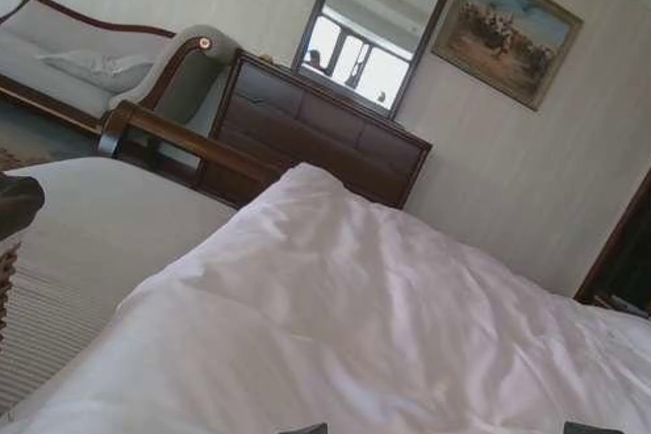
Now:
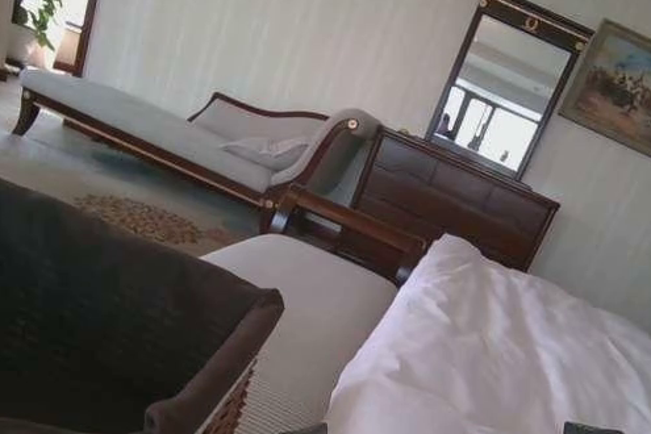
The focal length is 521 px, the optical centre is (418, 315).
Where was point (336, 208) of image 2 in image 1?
[182, 133]
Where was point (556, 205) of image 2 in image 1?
[429, 146]
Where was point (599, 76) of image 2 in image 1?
[471, 15]
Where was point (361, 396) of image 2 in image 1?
[143, 302]
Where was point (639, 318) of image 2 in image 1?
[508, 261]
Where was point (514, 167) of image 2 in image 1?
[388, 106]
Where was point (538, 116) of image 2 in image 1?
[412, 54]
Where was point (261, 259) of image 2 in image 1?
[76, 179]
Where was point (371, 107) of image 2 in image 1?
[228, 28]
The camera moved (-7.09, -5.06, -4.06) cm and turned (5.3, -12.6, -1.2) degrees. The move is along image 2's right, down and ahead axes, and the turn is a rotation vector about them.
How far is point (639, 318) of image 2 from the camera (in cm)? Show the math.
Same point in image 1: (508, 261)
Lens distortion: small
Without the rotation = (508, 261) rotated by (-5.3, 12.6, 1.2) degrees = (633, 311)
Parallax in y = 311 - 318 = -7 px, too small to triangulate
Estimated depth: about 364.2 cm
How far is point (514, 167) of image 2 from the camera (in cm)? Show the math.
Same point in image 1: (388, 106)
Lens distortion: small
Without the rotation = (388, 106) rotated by (-5.3, 12.6, 1.2) degrees = (506, 159)
Parallax in x = 506 - 514 = -8 px, too small to triangulate
Estimated depth: about 342.0 cm
